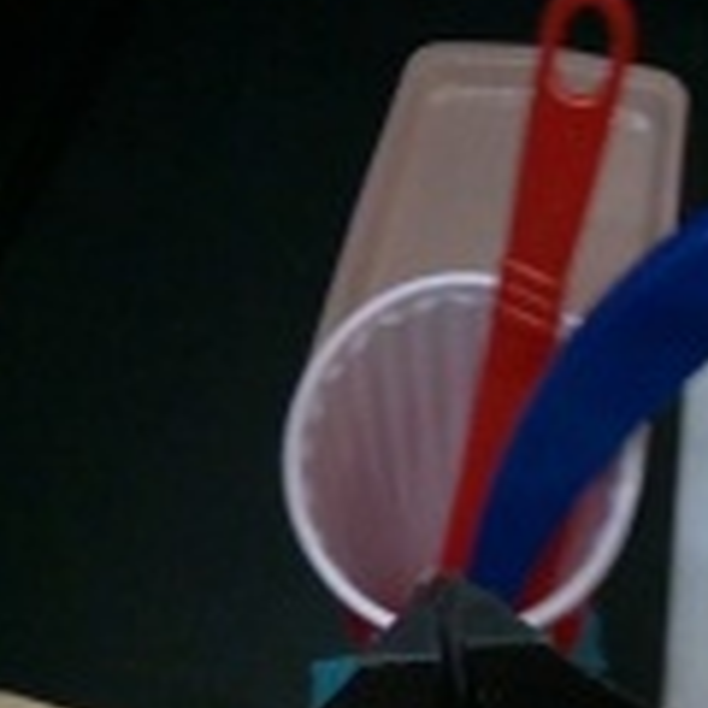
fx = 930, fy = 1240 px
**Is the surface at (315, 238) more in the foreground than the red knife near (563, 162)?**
No

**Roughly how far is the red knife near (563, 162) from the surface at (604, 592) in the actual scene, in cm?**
About 14.5 cm

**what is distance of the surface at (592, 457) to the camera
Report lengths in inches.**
About 10.1 in

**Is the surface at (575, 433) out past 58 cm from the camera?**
No

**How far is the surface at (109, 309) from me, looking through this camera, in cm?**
About 47.9 cm

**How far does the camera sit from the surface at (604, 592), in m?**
About 0.356 m

